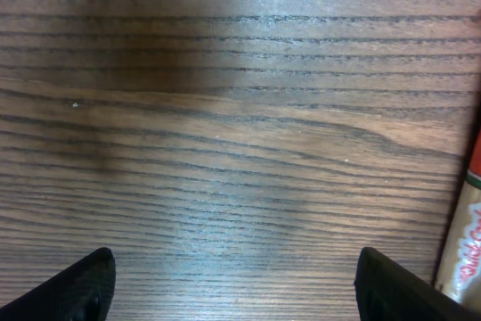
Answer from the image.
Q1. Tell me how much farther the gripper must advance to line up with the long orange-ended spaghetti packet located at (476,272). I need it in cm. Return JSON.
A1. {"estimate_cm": 3.1}

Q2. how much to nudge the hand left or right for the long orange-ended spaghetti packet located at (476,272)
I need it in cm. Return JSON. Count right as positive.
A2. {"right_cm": 12.0}

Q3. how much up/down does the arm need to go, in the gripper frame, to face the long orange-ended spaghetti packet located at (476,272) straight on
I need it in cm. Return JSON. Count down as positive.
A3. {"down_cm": 3.8}

